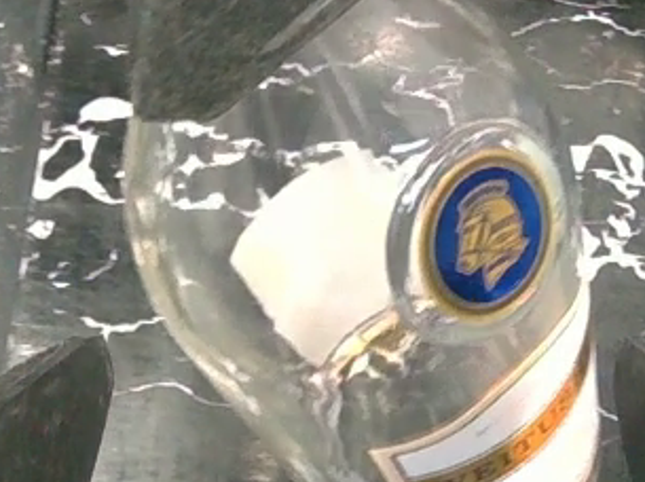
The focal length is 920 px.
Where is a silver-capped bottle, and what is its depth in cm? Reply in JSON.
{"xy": [354, 231], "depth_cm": 14.5}
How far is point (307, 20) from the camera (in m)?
0.124
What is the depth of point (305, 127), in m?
0.140
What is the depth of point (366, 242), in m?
0.146
